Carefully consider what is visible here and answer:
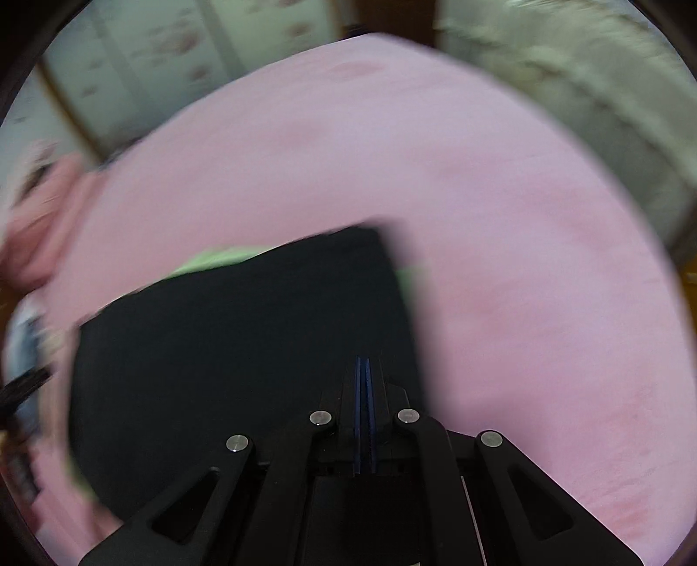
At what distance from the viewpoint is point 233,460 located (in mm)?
57

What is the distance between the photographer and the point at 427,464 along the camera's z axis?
0.182ft

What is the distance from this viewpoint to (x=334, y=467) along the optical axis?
0.063 meters

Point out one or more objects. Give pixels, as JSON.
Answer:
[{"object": "pale frilled cover", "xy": [588, 100]}, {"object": "black garment", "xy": [244, 339]}, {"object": "green garment", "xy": [214, 257]}]
